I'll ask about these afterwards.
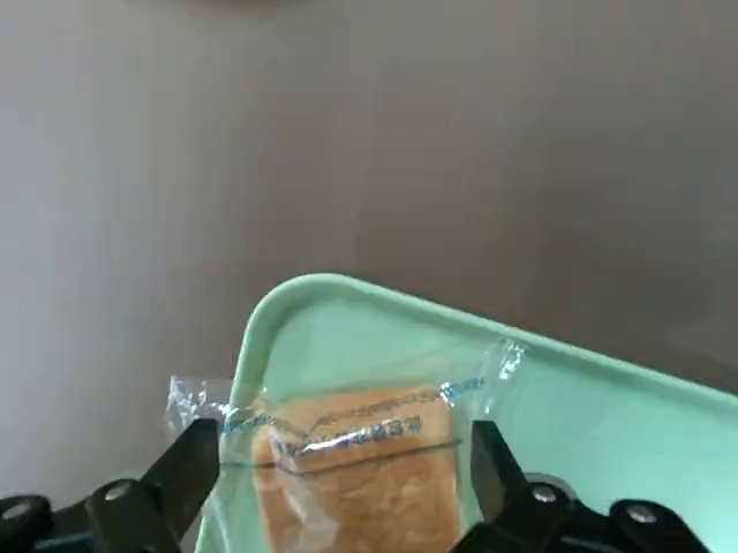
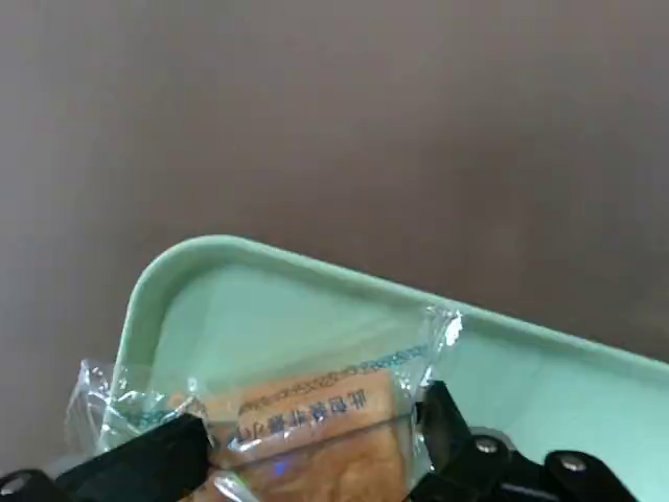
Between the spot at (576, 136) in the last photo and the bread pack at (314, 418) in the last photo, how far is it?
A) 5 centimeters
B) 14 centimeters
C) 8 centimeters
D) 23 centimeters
B)
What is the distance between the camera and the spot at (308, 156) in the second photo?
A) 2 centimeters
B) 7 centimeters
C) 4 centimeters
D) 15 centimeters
D)
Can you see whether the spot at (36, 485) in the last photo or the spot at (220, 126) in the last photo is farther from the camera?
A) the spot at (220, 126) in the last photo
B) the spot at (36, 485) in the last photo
A)
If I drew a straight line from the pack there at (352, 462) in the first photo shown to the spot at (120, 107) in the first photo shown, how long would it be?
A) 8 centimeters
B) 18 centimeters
B)
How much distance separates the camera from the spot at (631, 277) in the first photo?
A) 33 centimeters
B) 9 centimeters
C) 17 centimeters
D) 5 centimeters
C)
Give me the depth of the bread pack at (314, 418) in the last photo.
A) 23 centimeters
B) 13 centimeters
B)
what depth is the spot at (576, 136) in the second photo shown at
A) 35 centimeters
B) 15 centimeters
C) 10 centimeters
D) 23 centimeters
B)
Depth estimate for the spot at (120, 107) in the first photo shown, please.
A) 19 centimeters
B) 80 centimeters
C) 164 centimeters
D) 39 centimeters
A)
